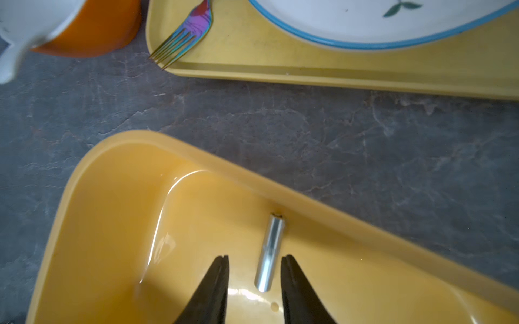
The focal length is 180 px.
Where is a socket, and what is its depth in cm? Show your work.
Pixel: (270, 252)
Edges: (260, 292), (278, 215)
Size in the image = sqrt((278 - 260)^2 + (292 - 215)^2) = 79 px
Real size: about 5.0 cm
Distance = focal length * real size / size in the image = 180 * 5.0 / 79 = 11.4 cm
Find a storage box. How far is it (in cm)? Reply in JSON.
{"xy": [112, 212], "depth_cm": 11.5}
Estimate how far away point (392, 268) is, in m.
0.109
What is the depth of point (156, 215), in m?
0.148
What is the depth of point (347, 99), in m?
0.121
